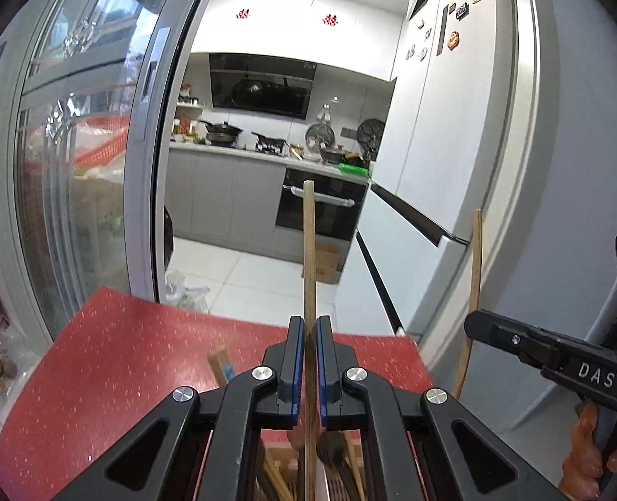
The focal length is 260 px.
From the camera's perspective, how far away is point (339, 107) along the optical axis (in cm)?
200.0

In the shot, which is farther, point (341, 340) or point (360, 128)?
point (360, 128)

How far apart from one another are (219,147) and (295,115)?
769mm

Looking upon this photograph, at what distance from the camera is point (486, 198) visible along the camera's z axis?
0.459 m

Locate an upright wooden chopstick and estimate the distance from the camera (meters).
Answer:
(308,248), 0.137 meters

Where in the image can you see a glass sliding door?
[80,182]

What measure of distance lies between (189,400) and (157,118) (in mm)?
452

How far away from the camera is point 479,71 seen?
396mm

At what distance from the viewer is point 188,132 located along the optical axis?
1967 mm

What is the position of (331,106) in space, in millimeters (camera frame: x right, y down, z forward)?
(200, -1271, 2001)

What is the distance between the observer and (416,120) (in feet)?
2.611

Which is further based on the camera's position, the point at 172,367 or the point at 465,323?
the point at 172,367

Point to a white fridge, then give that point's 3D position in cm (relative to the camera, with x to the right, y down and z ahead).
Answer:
[453, 182], at (34.3, -16.5, 52.5)

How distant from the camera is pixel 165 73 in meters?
0.308

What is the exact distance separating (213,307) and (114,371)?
42.50 inches

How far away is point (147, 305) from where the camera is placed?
0.460 m

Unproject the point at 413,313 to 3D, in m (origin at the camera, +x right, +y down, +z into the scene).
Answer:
(0.266, 0.158, 0.600)

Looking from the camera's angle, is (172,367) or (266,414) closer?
(266,414)

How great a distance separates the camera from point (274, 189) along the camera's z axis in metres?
1.801

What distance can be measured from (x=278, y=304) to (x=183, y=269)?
70.5 centimetres
